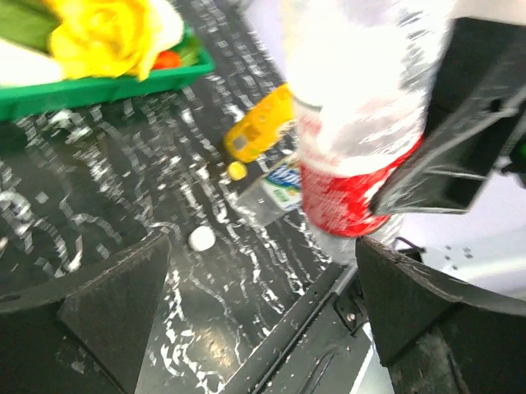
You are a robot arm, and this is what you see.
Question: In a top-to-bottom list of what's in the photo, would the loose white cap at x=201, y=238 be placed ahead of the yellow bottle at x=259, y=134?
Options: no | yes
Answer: no

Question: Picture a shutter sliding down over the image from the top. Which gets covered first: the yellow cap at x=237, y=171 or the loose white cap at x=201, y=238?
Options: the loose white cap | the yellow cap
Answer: the yellow cap

